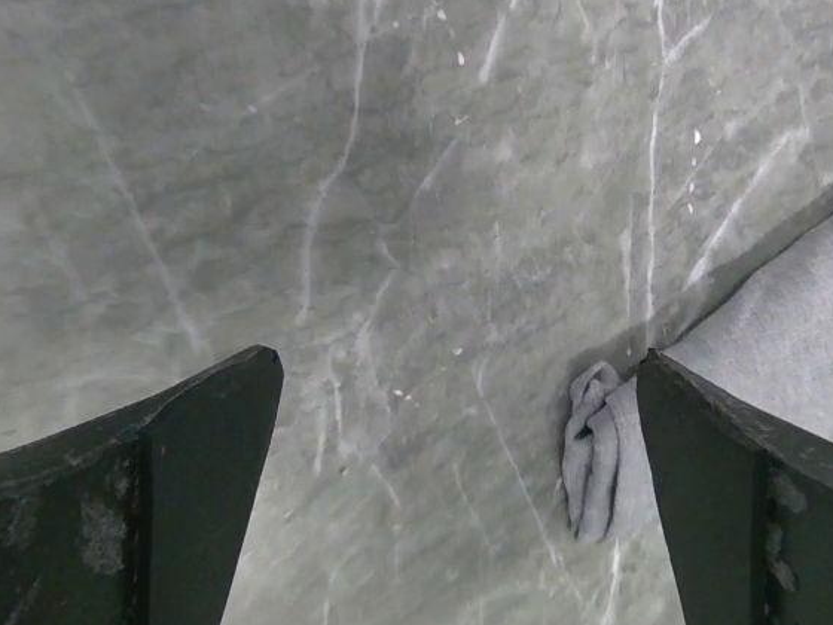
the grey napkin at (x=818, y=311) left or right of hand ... Right
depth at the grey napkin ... 274 millimetres
